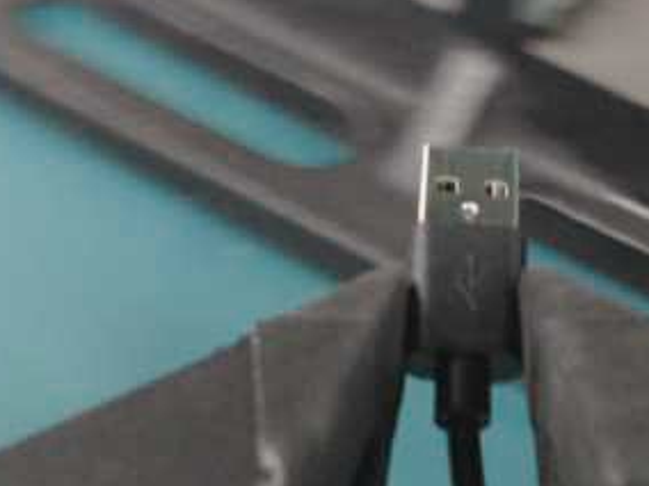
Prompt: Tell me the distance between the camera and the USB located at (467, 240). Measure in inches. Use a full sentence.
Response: The USB located at (467, 240) lies at roughly 6.4 inches from the camera.

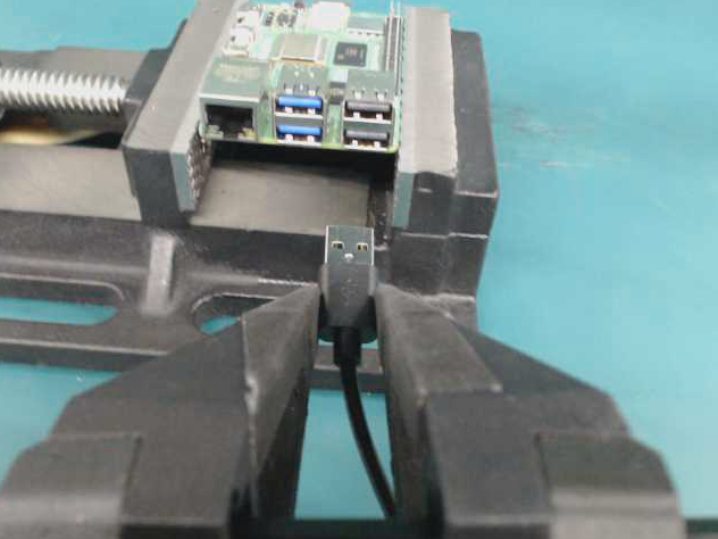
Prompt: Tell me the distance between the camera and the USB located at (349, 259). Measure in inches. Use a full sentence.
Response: The USB located at (349, 259) lies at roughly 6.5 inches from the camera.

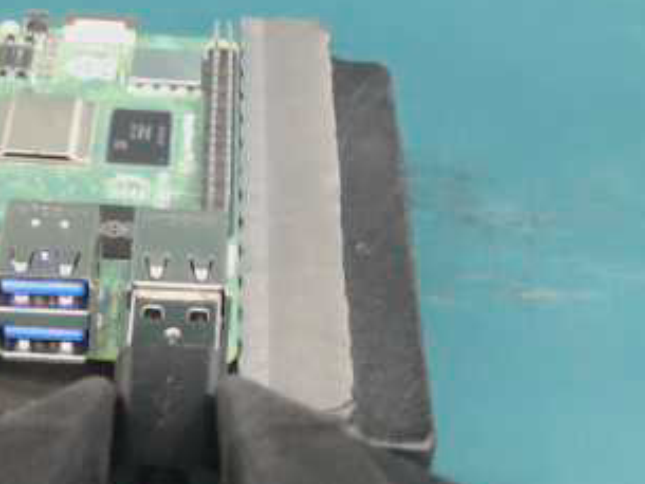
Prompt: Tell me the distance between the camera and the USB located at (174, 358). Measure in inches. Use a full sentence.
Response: The USB located at (174, 358) lies at roughly 6.4 inches from the camera.

